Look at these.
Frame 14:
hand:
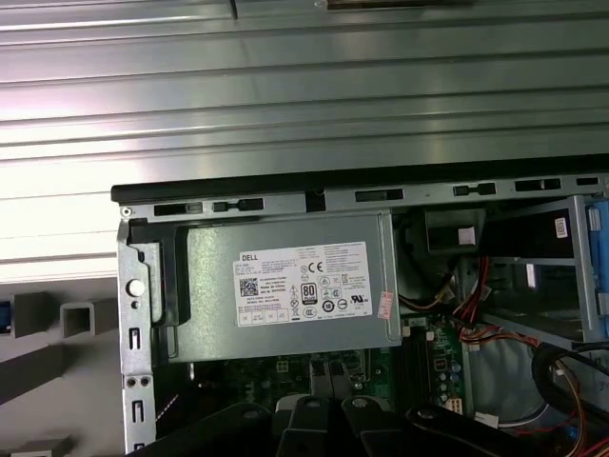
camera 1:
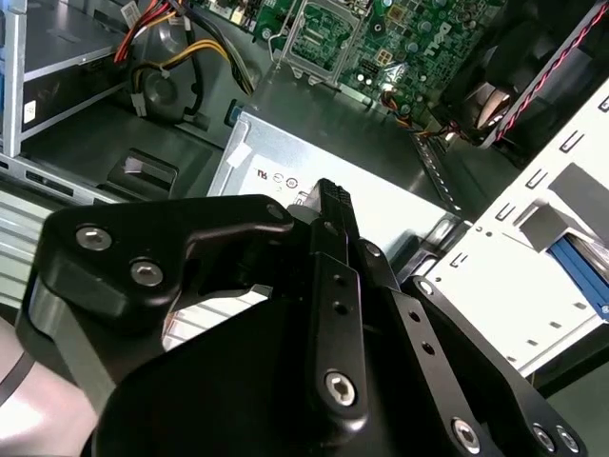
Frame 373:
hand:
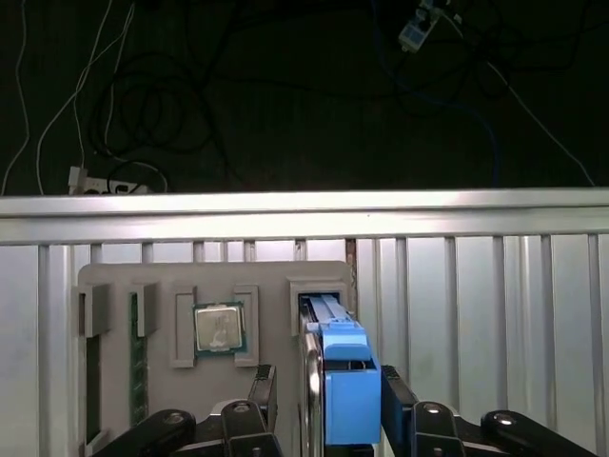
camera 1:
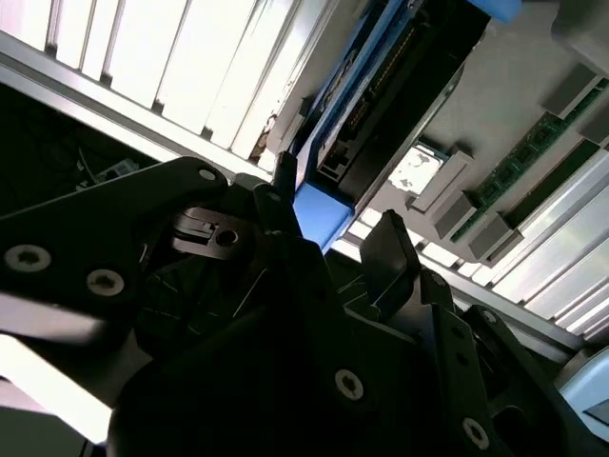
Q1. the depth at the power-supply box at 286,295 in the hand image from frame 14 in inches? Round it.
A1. 8 inches

